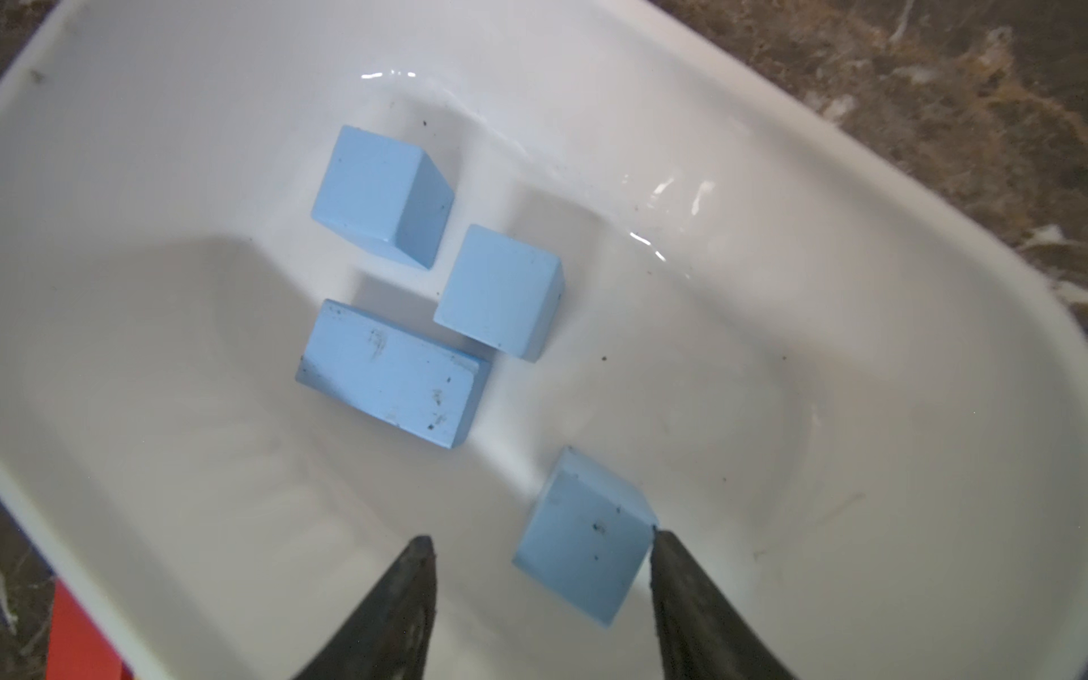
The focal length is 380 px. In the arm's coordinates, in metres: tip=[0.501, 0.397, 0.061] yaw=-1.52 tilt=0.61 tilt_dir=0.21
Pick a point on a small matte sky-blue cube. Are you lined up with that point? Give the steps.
Small matte sky-blue cube: pixel (587, 539)
Going straight down, the gripper lands at: (548, 539)
Gap right in the picture ≈ 0.010 m
Gap up in the picture ≈ 0.000 m
Picture right, in the arm's axes = (cos(yaw), sin(yaw)) = (cos(-1.52), sin(-1.52)) = (0.051, -0.999)
Picture up, in the arm's axes = (-sin(yaw), cos(yaw)) = (0.999, 0.051)
Move = gap right × picture right + gap up × picture up = 0.010 × (0.051, -0.999) + 0.000 × (0.999, 0.051) = (0.001, -0.010) m
New position = tip + move = (0.501, 0.397) + (0.001, -0.010) = (0.502, 0.387) m
Length of the move = √(0.001² + (-0.010)²) = 0.010 m
Lined up (within 0.02 m)? 0.010 < 0.02, so yes
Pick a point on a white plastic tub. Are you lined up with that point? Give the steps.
White plastic tub: pixel (213, 506)
Going straight down, the gripper lands at: (548, 539)
Gap right in the picture ≈ -0.091 m
Gap up in the picture ≈ 0.009 m
Picture right, in the arm's axes = (cos(yaw), sin(yaw)) = (cos(-1.52), sin(-1.52)) = (0.051, -0.999)
Picture up, in the arm's axes = (-sin(yaw), cos(yaw)) = (0.999, 0.051)
Move = gap right × picture right + gap up × picture up = -0.091 × (0.051, -0.999) + 0.009 × (0.999, 0.051) = (0.004, 0.091) m
New position = tip + move = (0.501, 0.397) + (0.004, 0.091) = (0.505, 0.488) m
Length of the move = √(0.004² + 0.091²) = 0.091 m
Lined up (within 0.02 m)? 0.091 ≥ 0.02, so no
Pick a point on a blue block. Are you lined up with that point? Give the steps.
Blue block: pixel (409, 381)
Going straight down, the gripper lands at: (548, 539)
Gap right in the picture ≈ -0.048 m
Gap up in the picture ≈ 0.041 m
Picture right, in the arm's axes = (cos(yaw), sin(yaw)) = (cos(-1.52), sin(-1.52)) = (0.051, -0.999)
Picture up, in the arm's axes = (-sin(yaw), cos(yaw)) = (0.999, 0.051)
Move = gap right × picture right + gap up × picture up = -0.048 × (0.051, -0.999) + 0.041 × (0.999, 0.051) = (0.039, 0.050) m
New position = tip + move = (0.501, 0.397) + (0.039, 0.050) = (0.540, 0.447) m
Length of the move = √(0.039² + 0.050²) = 0.063 m
Lined up (within 0.02 m)? 0.063 ≥ 0.02, so no
